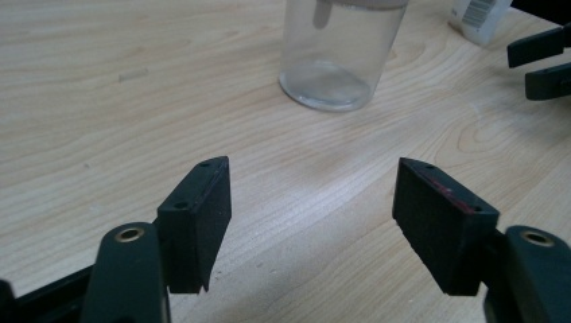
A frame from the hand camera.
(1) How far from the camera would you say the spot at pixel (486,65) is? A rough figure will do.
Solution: about 31 cm
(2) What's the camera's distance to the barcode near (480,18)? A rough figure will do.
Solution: about 33 cm
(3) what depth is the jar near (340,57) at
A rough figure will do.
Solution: about 19 cm
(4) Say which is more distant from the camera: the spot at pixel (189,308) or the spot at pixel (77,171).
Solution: the spot at pixel (77,171)
